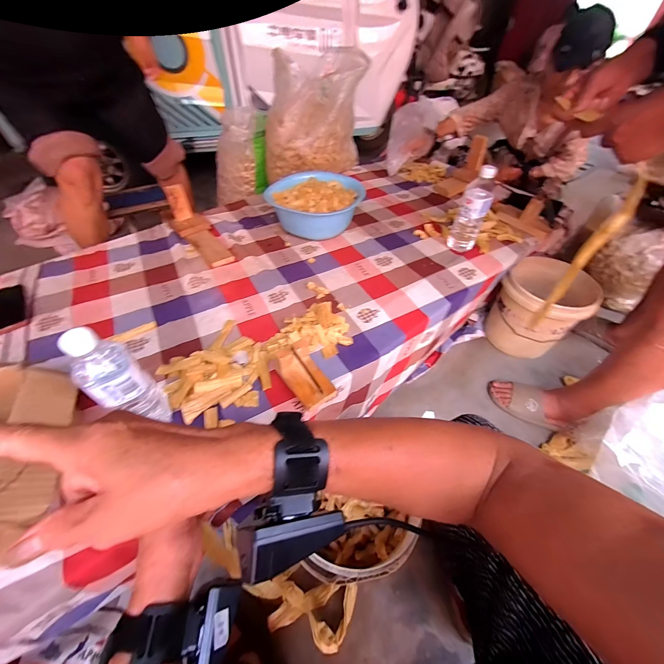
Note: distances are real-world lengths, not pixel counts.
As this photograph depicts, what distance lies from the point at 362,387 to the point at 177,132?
167.0cm

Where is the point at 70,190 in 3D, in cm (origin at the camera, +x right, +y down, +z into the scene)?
(-84.6, -45.6, 95.6)

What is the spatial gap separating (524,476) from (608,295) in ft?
4.524

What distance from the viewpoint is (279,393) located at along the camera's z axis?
527mm

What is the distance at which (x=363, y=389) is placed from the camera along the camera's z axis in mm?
650

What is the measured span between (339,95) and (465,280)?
0.748 m

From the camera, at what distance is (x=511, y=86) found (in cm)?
106.3

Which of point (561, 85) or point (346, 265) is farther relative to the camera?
point (561, 85)

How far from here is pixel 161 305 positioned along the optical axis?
2.225 ft

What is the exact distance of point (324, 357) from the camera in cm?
58.0

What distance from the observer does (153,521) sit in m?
0.164

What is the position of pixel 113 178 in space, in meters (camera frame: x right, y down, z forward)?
(-1.211, -0.849, 1.641)

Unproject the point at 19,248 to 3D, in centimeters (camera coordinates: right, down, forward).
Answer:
(-147.8, -39.5, 139.9)

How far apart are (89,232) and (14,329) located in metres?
0.570

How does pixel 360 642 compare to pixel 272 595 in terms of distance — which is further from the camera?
pixel 360 642

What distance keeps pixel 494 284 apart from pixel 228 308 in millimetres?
834

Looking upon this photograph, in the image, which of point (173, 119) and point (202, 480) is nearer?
point (202, 480)

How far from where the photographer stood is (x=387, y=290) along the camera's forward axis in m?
0.714

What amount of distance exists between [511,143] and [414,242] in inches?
30.31

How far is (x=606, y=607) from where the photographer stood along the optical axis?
15.0cm

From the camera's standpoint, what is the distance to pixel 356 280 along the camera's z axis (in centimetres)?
74.1

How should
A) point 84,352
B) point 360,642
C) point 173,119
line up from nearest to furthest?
point 84,352
point 360,642
point 173,119

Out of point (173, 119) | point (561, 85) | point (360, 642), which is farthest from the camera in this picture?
point (173, 119)
